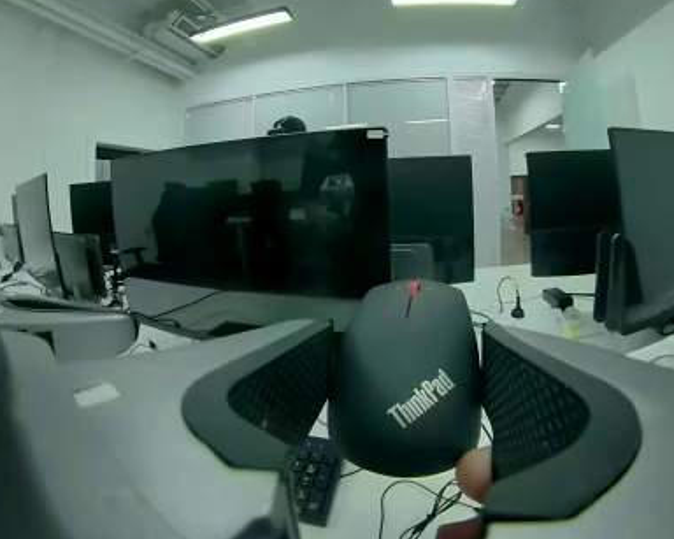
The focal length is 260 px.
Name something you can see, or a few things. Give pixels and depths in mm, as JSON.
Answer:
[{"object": "black computer mouse", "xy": [408, 385], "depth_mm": 79}]

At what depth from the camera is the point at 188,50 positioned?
2.589 meters

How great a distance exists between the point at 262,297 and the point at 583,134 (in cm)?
307.6

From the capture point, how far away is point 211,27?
6.377 feet

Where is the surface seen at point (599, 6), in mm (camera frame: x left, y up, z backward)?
(-2553, 2588, -911)

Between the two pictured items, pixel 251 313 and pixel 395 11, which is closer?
pixel 251 313

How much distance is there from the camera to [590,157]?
471 millimetres

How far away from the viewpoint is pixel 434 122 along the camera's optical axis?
235.0 centimetres

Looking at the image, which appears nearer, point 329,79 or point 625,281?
point 625,281

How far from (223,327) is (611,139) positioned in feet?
2.493

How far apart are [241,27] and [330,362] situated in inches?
123.11

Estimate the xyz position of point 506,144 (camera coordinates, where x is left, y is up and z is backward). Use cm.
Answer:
(-191.9, 138.3, -237.3)

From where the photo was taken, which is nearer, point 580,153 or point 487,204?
point 580,153

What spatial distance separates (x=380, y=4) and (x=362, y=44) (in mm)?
558

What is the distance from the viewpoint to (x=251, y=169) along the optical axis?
39.4cm

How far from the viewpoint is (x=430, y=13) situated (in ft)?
6.199

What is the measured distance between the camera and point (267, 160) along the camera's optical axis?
1.252 ft

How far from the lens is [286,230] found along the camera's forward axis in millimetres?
408
